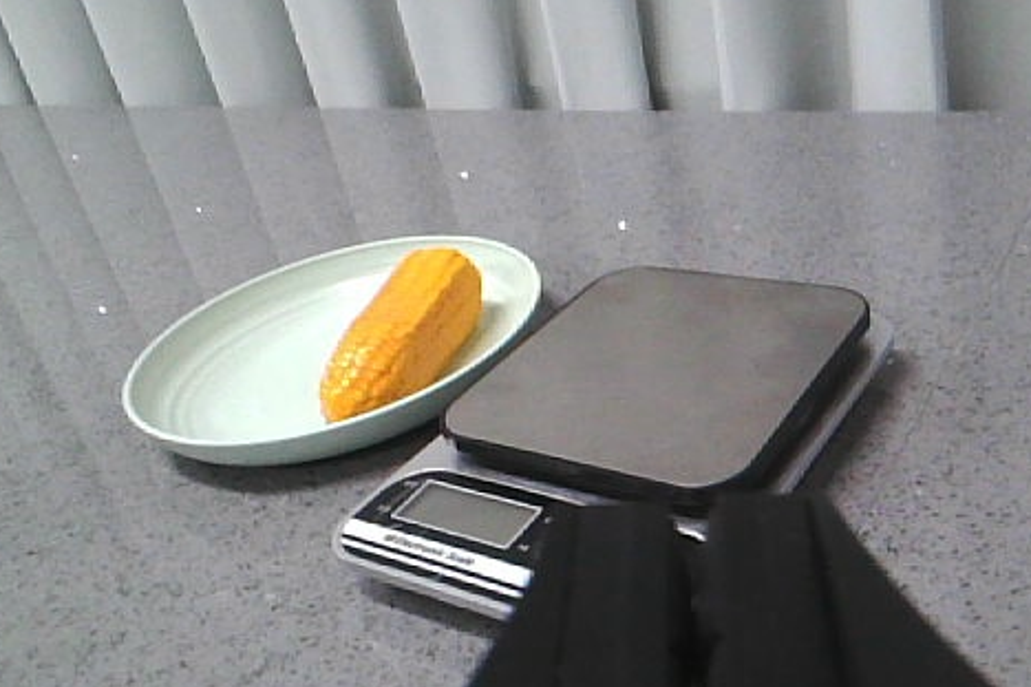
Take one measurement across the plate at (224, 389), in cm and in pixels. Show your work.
Real size ≈ 19.7 cm
Opposite edges: (130, 421), (539, 284)
Size in pixels = √((539 - 130)² + (421 - 284)²) = 431 px
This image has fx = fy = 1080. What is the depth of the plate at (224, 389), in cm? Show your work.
Distance from the camera = focal length × real size / size in pixels = 1080 × 19.7 / 431 = 49.4 cm
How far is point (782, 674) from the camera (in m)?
0.08
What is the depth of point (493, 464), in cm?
41.0
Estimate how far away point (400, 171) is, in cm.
82.0
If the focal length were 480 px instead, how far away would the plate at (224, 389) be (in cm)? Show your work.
Distance from the camera = focal length × real size / size in pixels = 480 × 19.7 / 431 = 21.9 cm
